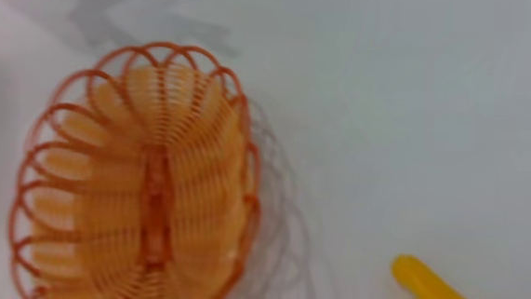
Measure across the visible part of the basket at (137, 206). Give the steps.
Real size ≈ 14.8 cm
Edges: (19, 171), (258, 171)
Size in the image = 258 - 19 = 239 px
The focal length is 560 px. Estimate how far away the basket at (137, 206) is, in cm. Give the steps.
Distance = focal length × real size / size in the image = 560 × 14.8 / 239 = 34.7 cm
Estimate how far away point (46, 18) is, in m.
0.46
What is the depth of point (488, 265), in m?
0.27
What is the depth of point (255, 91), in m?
0.37
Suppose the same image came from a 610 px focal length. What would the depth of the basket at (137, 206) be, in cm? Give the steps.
Distance = focal length × real size / size in the image = 610 × 14.8 / 239 = 37.8 cm
